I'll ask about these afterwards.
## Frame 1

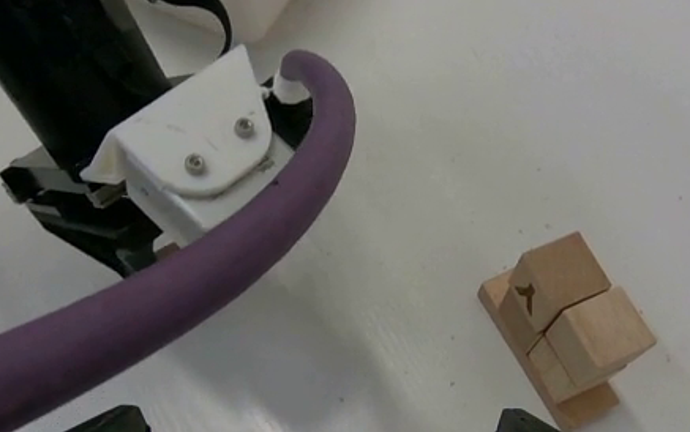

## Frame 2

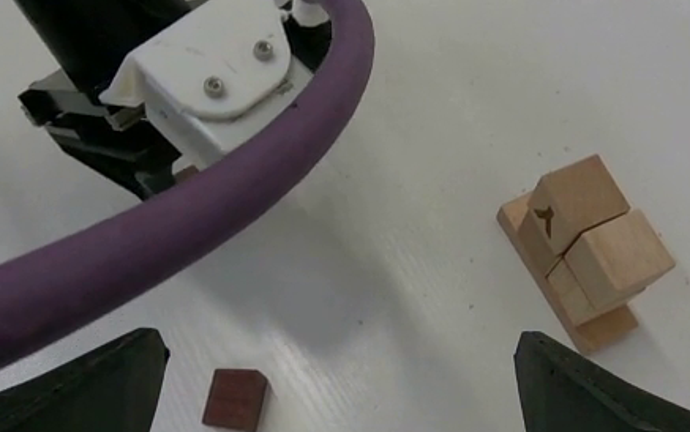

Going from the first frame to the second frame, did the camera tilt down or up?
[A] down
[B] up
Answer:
[A]
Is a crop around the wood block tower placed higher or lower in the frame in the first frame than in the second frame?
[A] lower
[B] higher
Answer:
[A]
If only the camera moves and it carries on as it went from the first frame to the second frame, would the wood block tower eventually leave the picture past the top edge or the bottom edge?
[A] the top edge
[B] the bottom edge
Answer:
[A]
